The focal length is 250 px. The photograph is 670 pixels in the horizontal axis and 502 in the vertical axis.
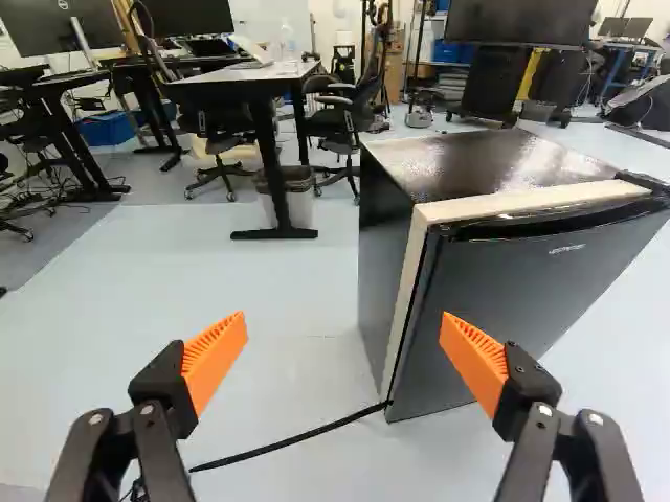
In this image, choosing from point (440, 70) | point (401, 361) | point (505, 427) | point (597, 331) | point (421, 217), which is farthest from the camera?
point (440, 70)

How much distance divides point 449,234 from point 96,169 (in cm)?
295.0

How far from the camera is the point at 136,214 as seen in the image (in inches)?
75.86

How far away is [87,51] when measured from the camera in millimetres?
1615

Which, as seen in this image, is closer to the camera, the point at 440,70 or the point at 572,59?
the point at 572,59

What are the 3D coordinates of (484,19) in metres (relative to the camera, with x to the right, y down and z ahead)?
(1.734, -3.022, 3.025)

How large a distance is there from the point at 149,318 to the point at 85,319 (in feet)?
1.08

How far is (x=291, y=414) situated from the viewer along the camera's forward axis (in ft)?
2.82

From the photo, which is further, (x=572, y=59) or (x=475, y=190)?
(x=572, y=59)

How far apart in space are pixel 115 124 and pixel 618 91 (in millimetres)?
8292

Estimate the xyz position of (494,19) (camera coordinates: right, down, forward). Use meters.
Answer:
(1.831, -2.968, 2.964)

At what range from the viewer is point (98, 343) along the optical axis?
42.77 inches

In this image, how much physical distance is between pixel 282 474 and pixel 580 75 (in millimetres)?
5367

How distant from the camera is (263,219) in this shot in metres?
1.82

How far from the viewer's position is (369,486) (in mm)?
715

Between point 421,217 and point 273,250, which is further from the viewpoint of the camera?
point 273,250

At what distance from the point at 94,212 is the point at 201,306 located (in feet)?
5.42

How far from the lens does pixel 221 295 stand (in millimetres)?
1279

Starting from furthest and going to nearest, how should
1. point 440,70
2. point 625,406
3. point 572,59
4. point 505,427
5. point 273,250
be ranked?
point 440,70 → point 572,59 → point 273,250 → point 625,406 → point 505,427

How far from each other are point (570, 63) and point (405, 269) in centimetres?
472.2

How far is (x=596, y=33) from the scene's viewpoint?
14.936 ft

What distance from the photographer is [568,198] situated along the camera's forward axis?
0.40m

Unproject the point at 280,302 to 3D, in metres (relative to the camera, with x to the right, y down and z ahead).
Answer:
(-0.321, 0.205, 1.232)
